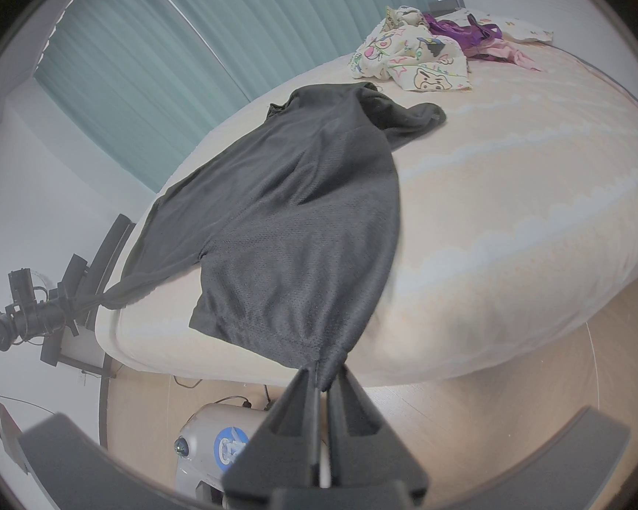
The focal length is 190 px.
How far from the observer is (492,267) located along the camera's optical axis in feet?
0.247

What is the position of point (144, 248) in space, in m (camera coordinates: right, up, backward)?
(-0.383, 0.018, -0.327)

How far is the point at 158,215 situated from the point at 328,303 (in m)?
0.521

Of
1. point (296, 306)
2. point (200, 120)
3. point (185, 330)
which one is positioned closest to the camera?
point (296, 306)

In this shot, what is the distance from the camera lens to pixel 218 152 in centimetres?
43.3

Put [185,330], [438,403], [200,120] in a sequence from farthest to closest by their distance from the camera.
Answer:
1. [200,120]
2. [438,403]
3. [185,330]

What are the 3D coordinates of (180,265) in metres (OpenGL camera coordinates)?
(-0.155, -0.011, -0.183)

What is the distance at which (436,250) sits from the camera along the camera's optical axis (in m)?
0.090

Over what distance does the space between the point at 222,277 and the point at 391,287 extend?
0.114m

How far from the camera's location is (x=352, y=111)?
0.116 m

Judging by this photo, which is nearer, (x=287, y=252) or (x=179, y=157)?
(x=287, y=252)

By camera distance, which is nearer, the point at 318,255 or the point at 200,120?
the point at 318,255

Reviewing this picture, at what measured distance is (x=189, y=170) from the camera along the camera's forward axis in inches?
21.35

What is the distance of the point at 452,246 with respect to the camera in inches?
3.44

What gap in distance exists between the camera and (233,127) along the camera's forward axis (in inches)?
23.55

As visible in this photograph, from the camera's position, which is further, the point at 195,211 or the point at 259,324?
the point at 195,211

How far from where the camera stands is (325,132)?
128 mm

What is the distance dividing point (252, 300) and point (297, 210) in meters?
0.069

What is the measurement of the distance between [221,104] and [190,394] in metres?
2.013

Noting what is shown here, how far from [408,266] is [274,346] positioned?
0.086 metres

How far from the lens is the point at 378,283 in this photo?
0.305ft

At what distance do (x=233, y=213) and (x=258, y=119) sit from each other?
0.467 m

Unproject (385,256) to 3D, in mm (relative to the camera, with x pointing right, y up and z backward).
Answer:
(35, 0, -97)
